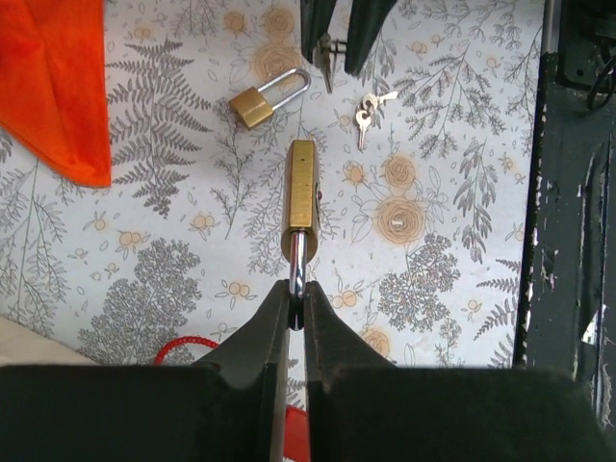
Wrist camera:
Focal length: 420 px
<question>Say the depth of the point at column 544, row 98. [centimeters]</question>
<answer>I'd say 37.4 centimeters.</answer>
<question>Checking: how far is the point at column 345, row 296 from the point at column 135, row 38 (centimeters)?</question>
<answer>roughly 28.6 centimeters</answer>
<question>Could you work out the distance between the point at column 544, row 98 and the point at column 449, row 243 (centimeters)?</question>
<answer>Roughly 16.4 centimeters in a straight line.</answer>
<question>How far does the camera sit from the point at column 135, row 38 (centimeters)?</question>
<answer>Maybe 35.8 centimeters.</answer>
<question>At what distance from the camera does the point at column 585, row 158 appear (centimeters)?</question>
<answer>Close to 36.5 centimeters.</answer>
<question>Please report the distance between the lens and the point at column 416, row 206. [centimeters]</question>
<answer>It's roughly 34.9 centimeters from the lens.</answer>
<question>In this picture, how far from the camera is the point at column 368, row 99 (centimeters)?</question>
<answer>The camera is 35.7 centimeters from the point at column 368, row 99.</answer>
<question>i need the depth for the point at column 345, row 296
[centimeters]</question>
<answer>That's 33.2 centimeters.</answer>
